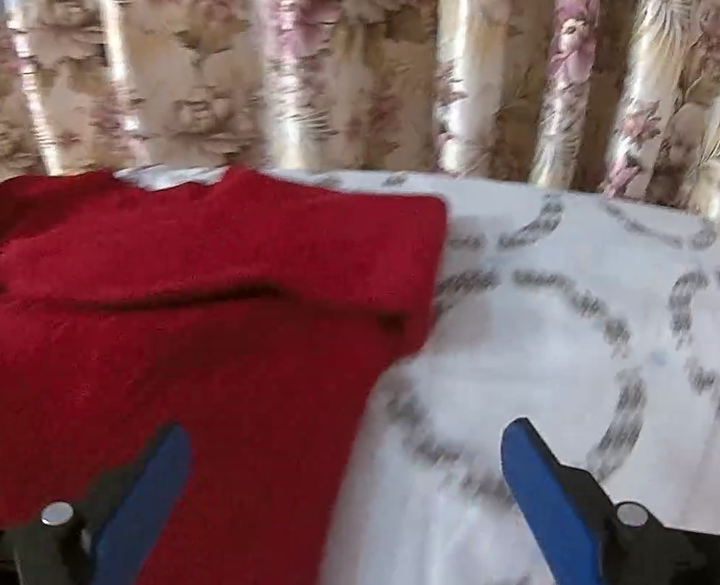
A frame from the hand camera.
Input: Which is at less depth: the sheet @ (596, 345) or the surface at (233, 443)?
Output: the surface at (233, 443)
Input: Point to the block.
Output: I can't tell, because I don't see any block.
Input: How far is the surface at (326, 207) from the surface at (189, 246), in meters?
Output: 0.108 m
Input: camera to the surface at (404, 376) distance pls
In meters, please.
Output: 0.239 m
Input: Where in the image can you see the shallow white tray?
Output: I can't see the shallow white tray here.
